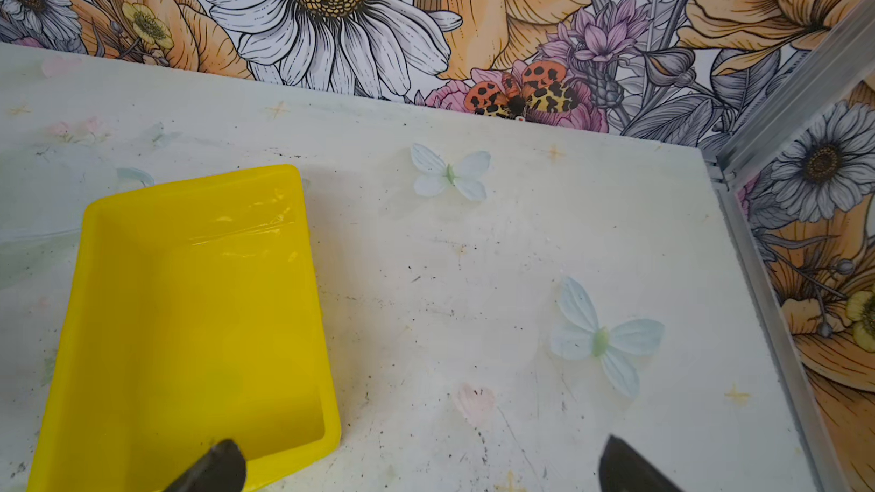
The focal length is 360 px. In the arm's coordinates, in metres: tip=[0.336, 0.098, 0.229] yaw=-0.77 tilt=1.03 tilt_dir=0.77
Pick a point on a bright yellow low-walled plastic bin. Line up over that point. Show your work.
Bright yellow low-walled plastic bin: pixel (194, 357)
Where the gripper would land: (406, 480)
Offset right in the picture: about -0.189 m
Offset up in the picture: about 0.090 m
Picture right, in the arm's axes = (cos(yaw), sin(yaw)) = (cos(-0.77), sin(-0.77)) = (0.718, -0.696)
Picture up, in the arm's axes = (-sin(yaw), cos(yaw)) = (0.696, 0.718)
Move = offset right * picture right + offset up * picture up = -0.189 * (0.718, -0.696) + 0.090 * (0.696, 0.718) = (-0.073, 0.196) m
Goal = tip + move = (0.336, 0.098) + (-0.073, 0.196) = (0.263, 0.294) m
Distance to move = sqrt((-0.073)^2 + 0.196^2) = 0.209 m
Already lined up (within 0.02 m)? 0.209 >= 0.02, so no
